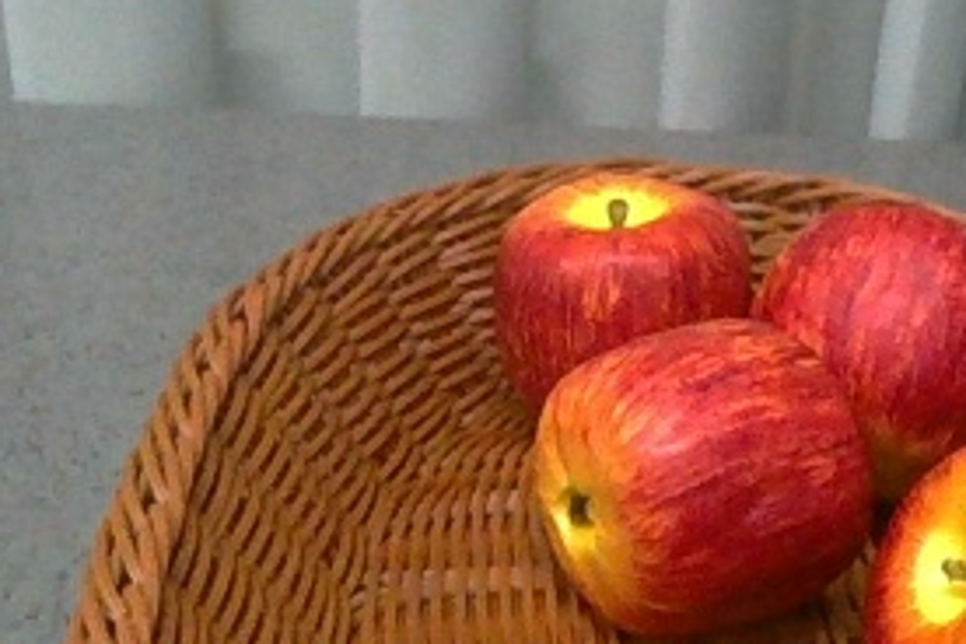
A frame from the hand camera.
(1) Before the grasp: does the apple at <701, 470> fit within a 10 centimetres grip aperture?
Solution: yes
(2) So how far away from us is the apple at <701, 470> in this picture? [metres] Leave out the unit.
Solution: 0.276
